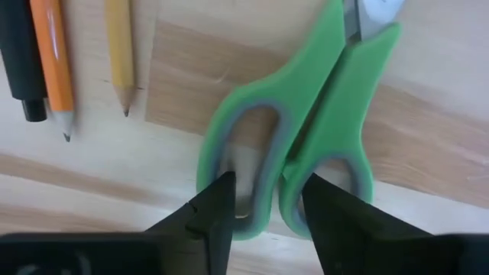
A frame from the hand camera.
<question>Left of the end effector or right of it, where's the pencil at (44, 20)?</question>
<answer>left</answer>
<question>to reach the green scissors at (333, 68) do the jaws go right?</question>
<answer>yes</answer>
